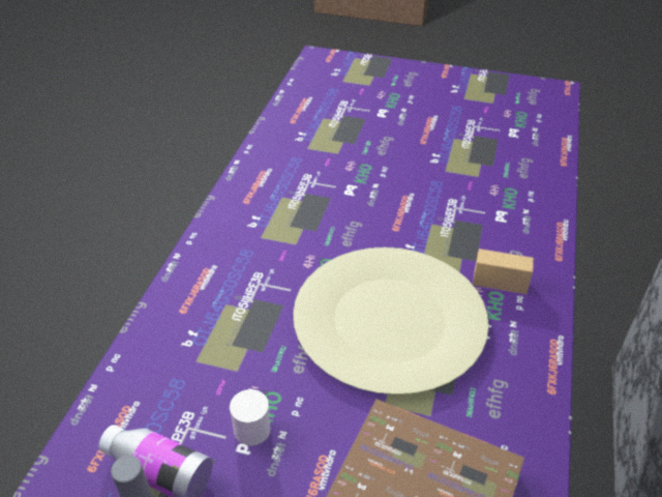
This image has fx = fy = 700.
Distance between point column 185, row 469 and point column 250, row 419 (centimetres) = 8.5
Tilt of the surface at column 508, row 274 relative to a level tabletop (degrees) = 90
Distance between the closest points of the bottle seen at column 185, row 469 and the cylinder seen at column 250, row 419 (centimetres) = 4.4
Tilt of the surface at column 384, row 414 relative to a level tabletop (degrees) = 0
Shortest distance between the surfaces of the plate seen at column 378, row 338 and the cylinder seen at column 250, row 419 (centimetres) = 8.8
